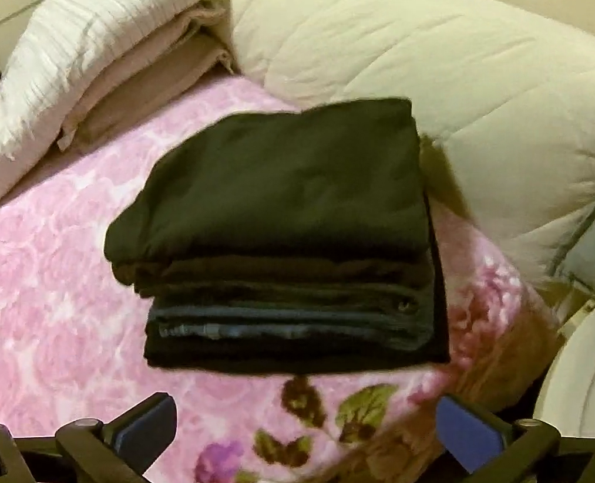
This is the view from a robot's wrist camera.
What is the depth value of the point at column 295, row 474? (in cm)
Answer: 38.9 cm
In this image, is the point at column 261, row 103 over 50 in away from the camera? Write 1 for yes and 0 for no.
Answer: 0
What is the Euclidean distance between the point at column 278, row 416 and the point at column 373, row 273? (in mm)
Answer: 187 mm
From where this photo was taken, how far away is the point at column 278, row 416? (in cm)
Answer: 43.1 cm
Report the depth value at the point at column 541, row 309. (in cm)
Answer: 53.7 cm
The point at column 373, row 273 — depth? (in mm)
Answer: 390 mm
